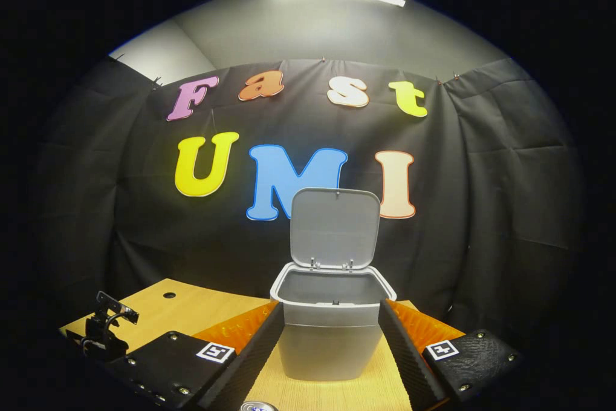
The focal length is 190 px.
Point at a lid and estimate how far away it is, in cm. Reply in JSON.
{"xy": [335, 213], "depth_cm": 41.4}
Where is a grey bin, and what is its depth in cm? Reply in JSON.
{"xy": [329, 338], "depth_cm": 25.3}
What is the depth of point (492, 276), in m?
0.57
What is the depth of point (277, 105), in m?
0.62
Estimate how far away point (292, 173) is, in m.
0.65
